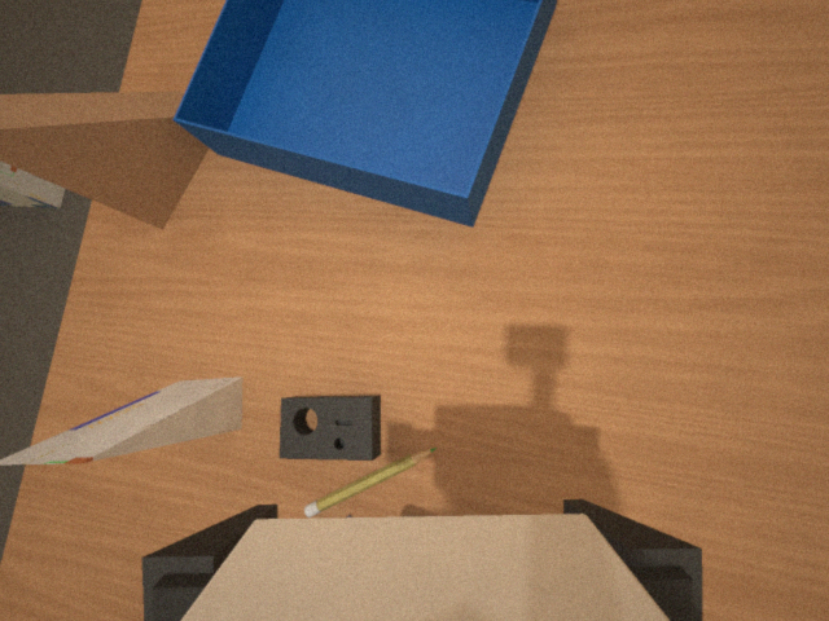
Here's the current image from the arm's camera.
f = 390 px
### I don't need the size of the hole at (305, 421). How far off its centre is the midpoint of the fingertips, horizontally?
~11.9 cm

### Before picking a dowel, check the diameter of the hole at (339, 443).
~0.9 cm

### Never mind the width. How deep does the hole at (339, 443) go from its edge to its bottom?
~1.2 cm

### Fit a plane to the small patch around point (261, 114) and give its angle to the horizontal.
~0 degrees

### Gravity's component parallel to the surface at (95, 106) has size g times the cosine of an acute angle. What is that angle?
~40 degrees

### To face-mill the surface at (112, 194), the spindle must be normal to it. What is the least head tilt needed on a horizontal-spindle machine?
~0 degrees

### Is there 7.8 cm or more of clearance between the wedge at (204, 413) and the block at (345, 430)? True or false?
false

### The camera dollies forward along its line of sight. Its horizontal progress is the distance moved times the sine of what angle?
~16 degrees

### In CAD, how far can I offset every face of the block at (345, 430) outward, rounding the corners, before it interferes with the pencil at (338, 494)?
~0.9 cm

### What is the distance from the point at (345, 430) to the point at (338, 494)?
~5.2 cm

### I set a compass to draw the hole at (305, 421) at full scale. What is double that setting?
~2.1 cm

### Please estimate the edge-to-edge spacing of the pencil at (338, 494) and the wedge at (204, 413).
~8.6 cm

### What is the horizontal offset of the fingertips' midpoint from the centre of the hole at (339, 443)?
~8.9 cm

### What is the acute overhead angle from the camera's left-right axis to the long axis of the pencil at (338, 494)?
~27 degrees

